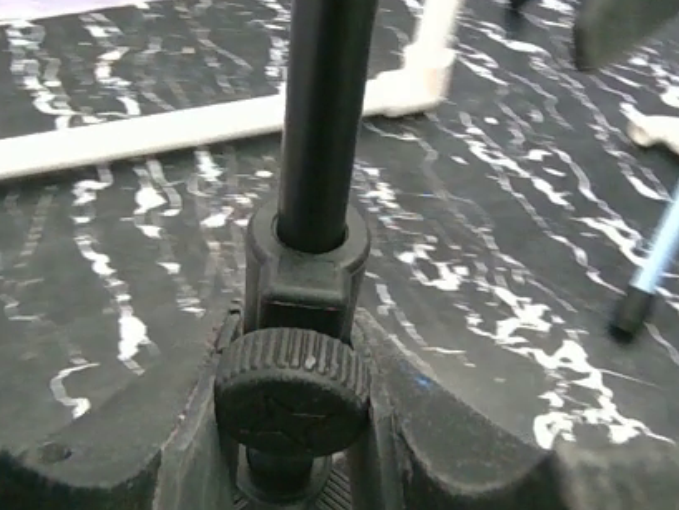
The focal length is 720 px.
- Find the distance between point 210,47 and the camera.
- 59.9cm.
- How far is point 173,215 from where the picture was taken?
- 46.2cm.
- Depth to point 560,263, please.
- 46.7cm.
- Point 263,336 is how far from the camera?
- 10.0cm.
- Point 422,110 is how far from the camera?
- 56.2cm.
- Am I right that point 454,226 is closer to the camera than point 163,328, or not? Yes or no?
- No.
- I want to know how far point 210,47 is from point 173,215.
- 20.3cm.
